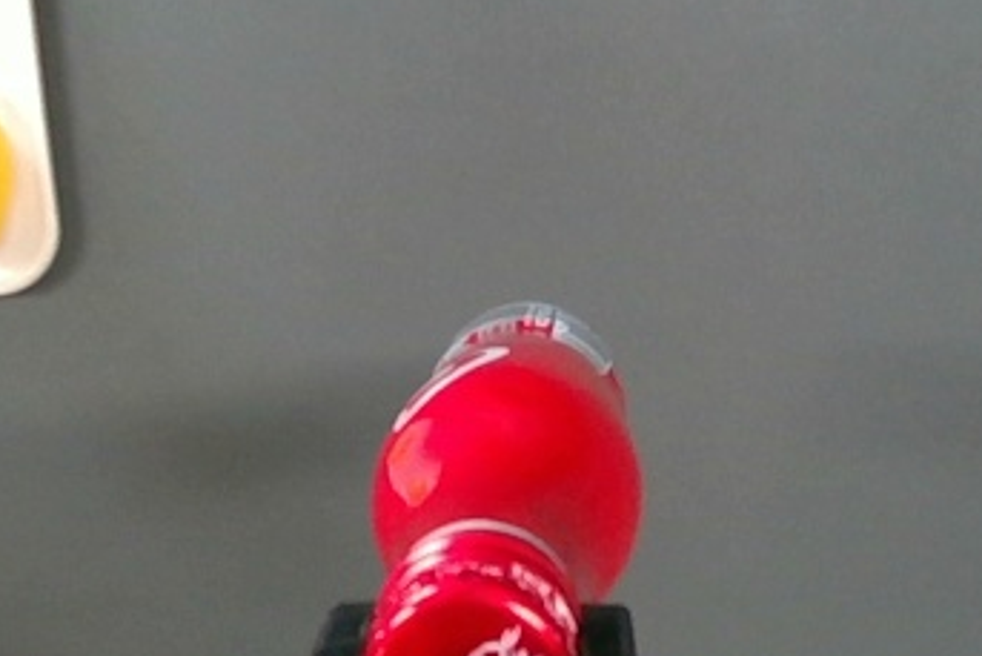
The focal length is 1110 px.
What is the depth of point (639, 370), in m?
0.549
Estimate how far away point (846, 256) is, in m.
0.538
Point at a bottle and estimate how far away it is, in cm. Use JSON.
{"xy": [505, 474], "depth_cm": 18.0}
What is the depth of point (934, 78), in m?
0.524
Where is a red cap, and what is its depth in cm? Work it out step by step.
Pixel: (473, 631)
Endpoints: (365, 648), (576, 648)
Span in pixels = 576 − 365 = 211 px
Physical span ≈ 2.6 cm
Distance from the camera = focal length × physical span ÷ span in pixels = 1110 × 2.6 ÷ 211 = 13.7 cm
